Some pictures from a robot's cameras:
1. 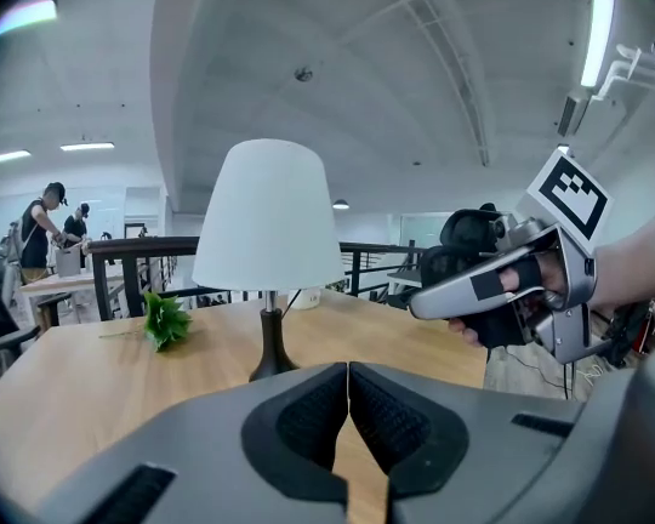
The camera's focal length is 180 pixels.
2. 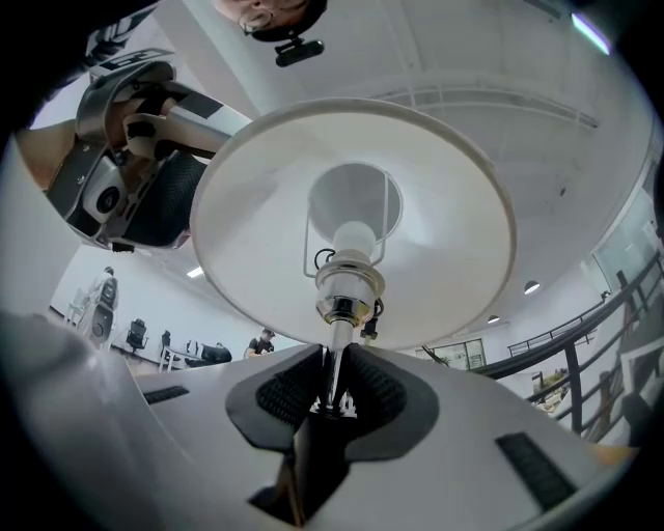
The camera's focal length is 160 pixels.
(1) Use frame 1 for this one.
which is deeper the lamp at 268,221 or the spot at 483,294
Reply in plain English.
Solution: Of the pair the lamp at 268,221 and the spot at 483,294, the one farther out is the lamp at 268,221.
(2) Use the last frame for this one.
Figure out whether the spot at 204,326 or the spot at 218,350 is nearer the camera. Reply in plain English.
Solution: Looking at the spot at 218,350 and the spot at 204,326, what sits nearer the lens is the spot at 218,350.
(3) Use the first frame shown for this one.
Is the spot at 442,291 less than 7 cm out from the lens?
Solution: no
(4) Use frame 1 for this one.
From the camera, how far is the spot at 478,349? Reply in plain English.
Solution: The distance between the lens and the spot at 478,349 is 36.4 cm.
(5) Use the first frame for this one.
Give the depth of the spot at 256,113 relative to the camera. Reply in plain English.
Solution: From the lens, the spot at 256,113 is about 323.4 cm away.
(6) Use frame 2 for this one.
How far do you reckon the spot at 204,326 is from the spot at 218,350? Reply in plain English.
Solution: The vector from the spot at 204,326 to the spot at 218,350 has a length of 545.7 cm.
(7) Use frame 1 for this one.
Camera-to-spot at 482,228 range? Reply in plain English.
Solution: Looking through the camera, the spot at 482,228 is about 60.7 cm away.
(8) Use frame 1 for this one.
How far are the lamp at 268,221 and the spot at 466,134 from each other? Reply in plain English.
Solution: Measured point to point, the lamp at 268,221 and the spot at 466,134 are 522.8 cm apart.
